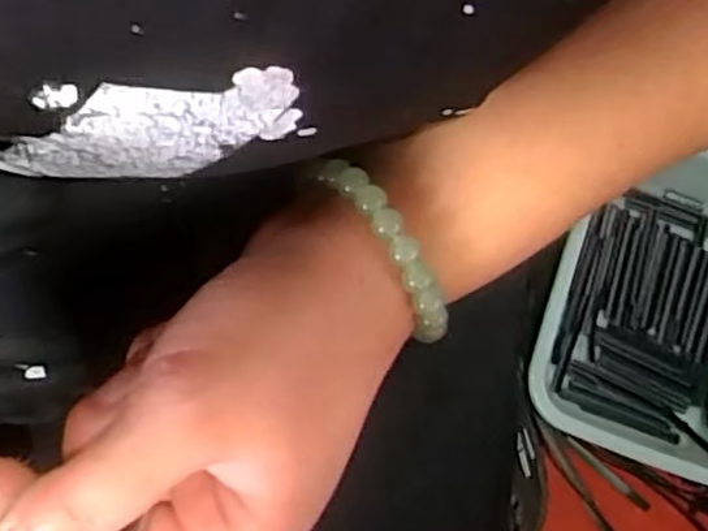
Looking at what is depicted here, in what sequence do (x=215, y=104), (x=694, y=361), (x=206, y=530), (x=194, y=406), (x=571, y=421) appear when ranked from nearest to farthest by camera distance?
(x=215, y=104) < (x=194, y=406) < (x=206, y=530) < (x=571, y=421) < (x=694, y=361)

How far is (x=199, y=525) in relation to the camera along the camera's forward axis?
20.0 cm

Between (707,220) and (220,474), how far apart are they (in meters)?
0.66

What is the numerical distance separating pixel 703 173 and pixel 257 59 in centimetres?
68.8

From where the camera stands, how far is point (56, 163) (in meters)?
0.18

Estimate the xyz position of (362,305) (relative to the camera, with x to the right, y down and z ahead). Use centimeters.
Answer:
(0.2, 0.9, 19.3)

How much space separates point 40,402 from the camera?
0.989ft

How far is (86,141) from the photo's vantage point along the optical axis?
0.16 metres

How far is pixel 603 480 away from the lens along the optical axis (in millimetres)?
708

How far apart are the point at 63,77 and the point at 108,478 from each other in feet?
0.29

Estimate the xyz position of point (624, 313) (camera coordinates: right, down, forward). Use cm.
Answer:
(24.9, 4.4, 73.0)

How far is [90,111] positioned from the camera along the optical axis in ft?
0.47

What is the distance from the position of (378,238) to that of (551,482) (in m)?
0.58

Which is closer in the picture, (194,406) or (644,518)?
(194,406)

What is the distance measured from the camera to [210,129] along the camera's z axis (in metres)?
0.15

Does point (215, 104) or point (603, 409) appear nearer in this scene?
point (215, 104)

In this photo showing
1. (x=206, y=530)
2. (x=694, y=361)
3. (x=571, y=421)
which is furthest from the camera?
(x=694, y=361)

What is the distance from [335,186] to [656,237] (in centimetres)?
60.3

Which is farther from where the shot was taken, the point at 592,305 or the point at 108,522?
the point at 592,305

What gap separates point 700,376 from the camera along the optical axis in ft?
2.30

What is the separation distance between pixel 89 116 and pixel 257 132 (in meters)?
0.03

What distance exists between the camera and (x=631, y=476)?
705 millimetres

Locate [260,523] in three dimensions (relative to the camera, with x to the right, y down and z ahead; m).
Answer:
(-0.022, 0.062, 0.196)
